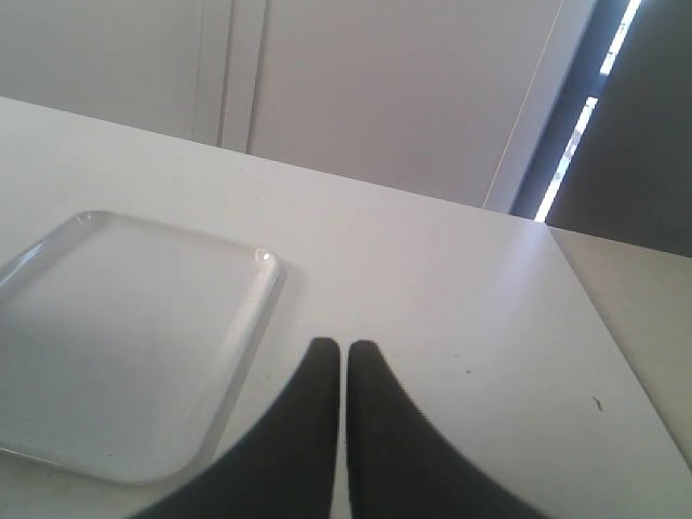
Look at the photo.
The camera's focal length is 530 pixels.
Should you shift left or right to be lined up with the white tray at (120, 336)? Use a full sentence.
The white tray at (120, 336) is positioned to the gripper's left.
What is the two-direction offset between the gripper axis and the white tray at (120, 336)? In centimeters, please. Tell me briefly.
It's 15.8 centimeters to the left and 13.0 centimeters down.
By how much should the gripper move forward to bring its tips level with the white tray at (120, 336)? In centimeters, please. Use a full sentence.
The fingertips would draw even with the white tray at (120, 336) after a forward move of 23.7 centimeters.
